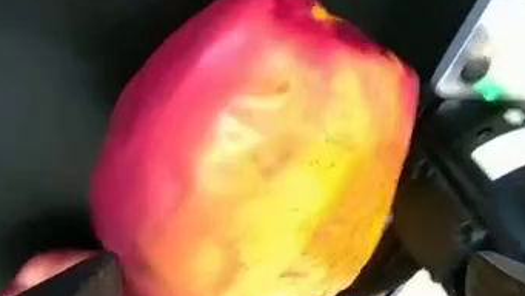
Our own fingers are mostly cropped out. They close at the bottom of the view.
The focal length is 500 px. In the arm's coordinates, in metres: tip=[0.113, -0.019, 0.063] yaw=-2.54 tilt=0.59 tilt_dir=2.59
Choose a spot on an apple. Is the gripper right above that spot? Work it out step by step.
Apple: pixel (254, 151)
Going straight down, the gripper lands at: (291, 237)
Offset right in the image: about -0.006 m
Offset up in the image: about 0.020 m
Image right, in the arm's axes = (cos(yaw), sin(yaw)) = (cos(-2.54), sin(-2.54)) = (-0.824, -0.566)
Image up, in the arm's axes = (-sin(yaw), cos(yaw)) = (0.566, -0.824)
Move = offset right * image right + offset up * image up = -0.006 * (-0.824, -0.566) + 0.020 * (0.566, -0.824) = (0.016, -0.013) m
Target = tip + move = (0.113, -0.019) + (0.016, -0.013) = (0.129, -0.032) m
Distance to move = sqrt(0.016^2 + (-0.013)^2) = 0.021 m
Lined up (within 0.02 m)? 0.021 >= 0.02, so no
